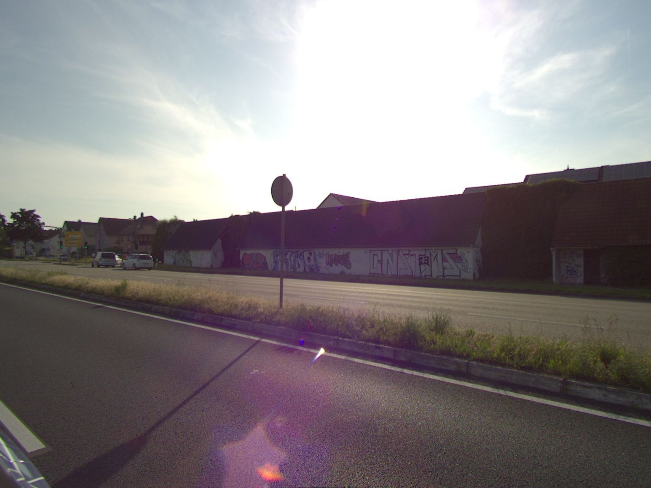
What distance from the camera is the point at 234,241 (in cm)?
5079

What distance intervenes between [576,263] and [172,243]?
49404 mm

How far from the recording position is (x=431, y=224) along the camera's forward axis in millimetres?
31921

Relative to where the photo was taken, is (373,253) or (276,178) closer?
(276,178)

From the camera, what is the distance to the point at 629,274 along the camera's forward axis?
2232 centimetres

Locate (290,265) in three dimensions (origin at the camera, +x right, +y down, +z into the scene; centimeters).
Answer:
(-356, 210, 4092)

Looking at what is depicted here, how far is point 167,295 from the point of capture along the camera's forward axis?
34.3 ft

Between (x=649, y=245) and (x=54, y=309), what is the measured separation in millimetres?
27208

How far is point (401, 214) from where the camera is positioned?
3478 cm

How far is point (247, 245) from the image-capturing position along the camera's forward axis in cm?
4569

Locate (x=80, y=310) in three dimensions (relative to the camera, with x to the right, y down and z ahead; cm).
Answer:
(-627, 165, 1040)

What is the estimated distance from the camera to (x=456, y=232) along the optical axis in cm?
3002

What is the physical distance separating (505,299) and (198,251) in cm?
4377

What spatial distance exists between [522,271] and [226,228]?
117 ft

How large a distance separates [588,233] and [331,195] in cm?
3708

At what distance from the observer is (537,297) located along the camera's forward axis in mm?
16834

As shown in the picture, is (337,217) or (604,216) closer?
(604,216)

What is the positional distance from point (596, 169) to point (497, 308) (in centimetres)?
3929

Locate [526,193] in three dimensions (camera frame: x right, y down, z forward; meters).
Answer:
(14.29, -3.45, 28.82)

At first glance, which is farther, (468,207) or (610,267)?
(468,207)

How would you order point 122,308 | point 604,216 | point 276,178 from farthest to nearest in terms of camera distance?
point 604,216 > point 122,308 > point 276,178

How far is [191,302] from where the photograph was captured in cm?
939

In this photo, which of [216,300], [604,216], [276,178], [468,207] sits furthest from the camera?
[468,207]
